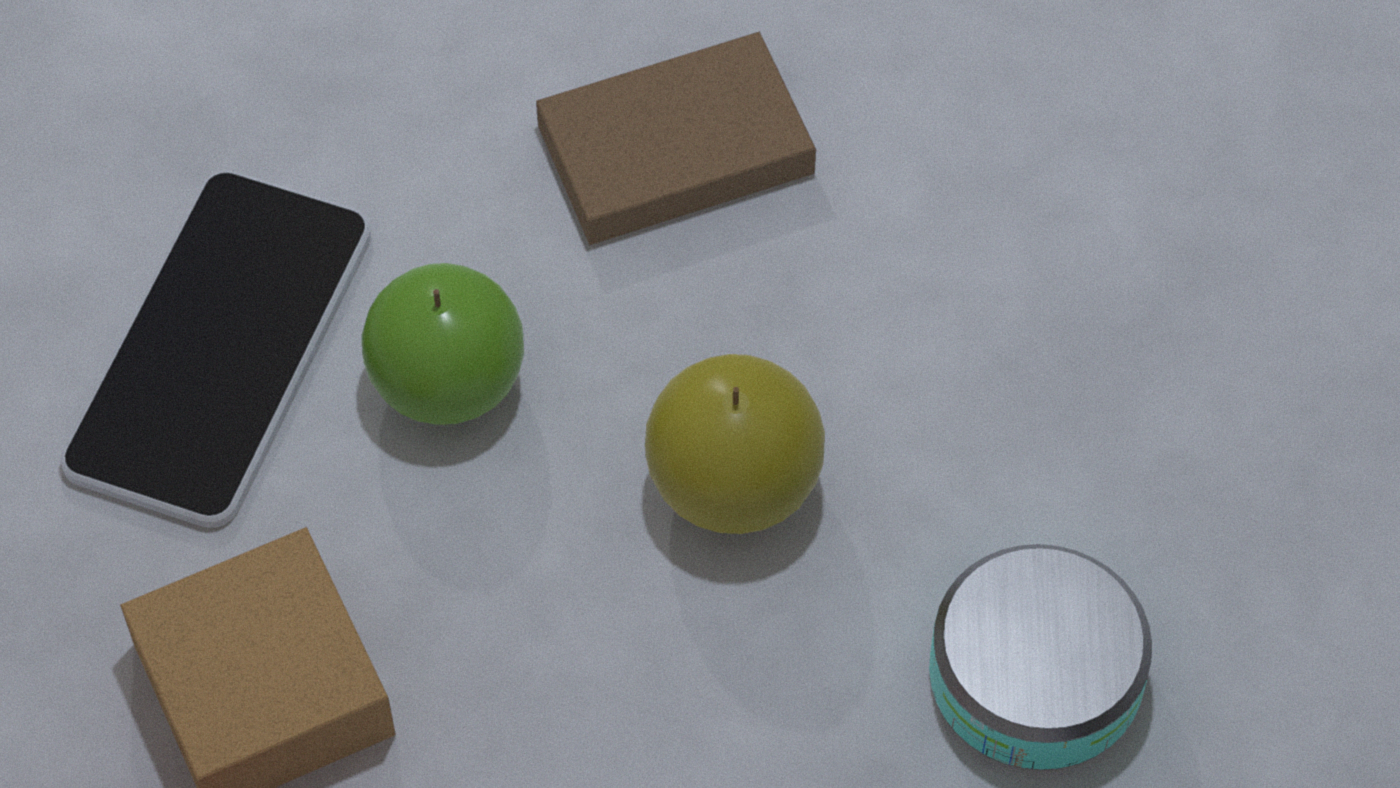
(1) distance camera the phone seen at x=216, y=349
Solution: 1.37 meters
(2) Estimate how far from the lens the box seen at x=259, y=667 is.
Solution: 1.27 meters
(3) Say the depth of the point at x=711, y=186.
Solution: 1.40 meters
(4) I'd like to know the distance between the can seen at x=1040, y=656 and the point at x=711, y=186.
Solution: 0.26 meters
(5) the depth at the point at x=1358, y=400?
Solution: 1.37 meters
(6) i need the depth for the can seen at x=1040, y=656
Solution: 1.27 meters
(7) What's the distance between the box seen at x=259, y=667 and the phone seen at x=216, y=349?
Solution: 0.16 meters
